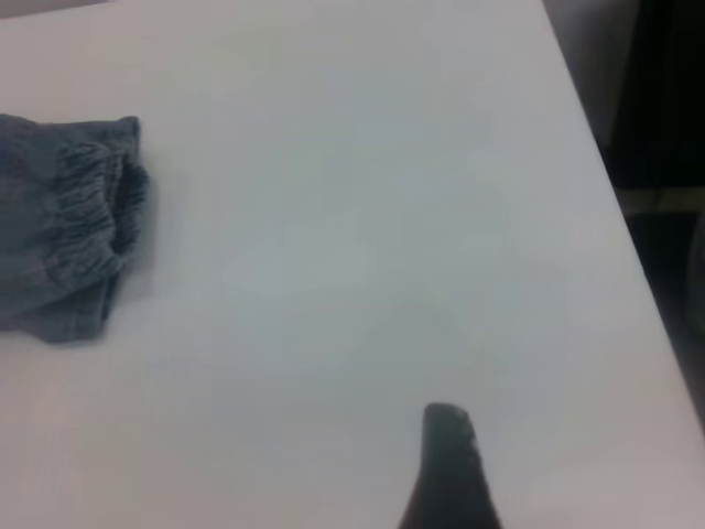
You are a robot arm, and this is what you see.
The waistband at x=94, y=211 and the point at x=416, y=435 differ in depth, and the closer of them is the point at x=416, y=435.
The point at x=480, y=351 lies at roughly 390 millimetres from the camera.
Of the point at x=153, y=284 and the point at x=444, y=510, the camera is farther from the point at x=153, y=284.
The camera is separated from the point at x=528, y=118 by 483 millimetres.
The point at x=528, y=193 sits 445 millimetres from the camera.
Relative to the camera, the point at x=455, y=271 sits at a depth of 422 millimetres.
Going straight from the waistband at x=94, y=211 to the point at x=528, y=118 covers 306 millimetres.
